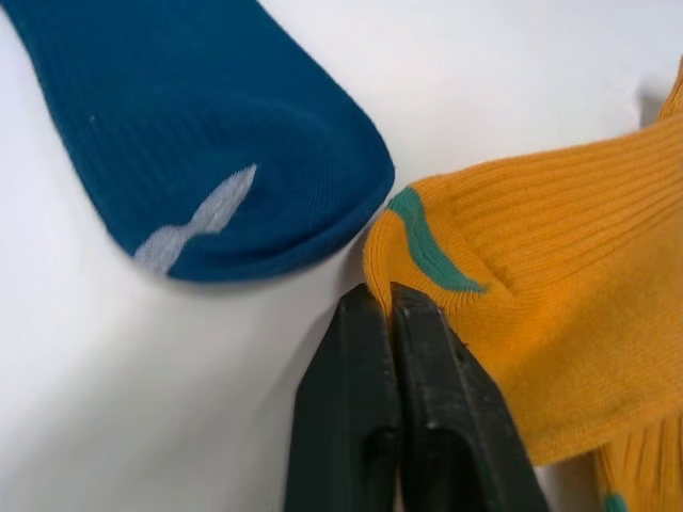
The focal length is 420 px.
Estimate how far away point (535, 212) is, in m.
0.116
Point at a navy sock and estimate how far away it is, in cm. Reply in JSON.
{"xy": [228, 164], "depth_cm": 10.7}
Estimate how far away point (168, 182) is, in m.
0.103
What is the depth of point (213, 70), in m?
0.125
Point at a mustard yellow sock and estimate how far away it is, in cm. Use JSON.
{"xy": [546, 253], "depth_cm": 11.3}
